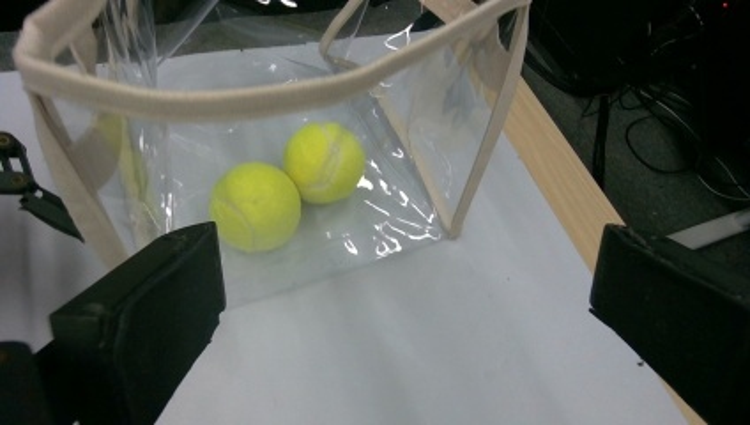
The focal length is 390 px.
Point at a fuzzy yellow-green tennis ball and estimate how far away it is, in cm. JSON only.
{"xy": [257, 204], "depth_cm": 26.4}
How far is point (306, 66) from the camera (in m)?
0.405
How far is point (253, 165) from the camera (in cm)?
27.9
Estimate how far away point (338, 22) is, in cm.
34.8
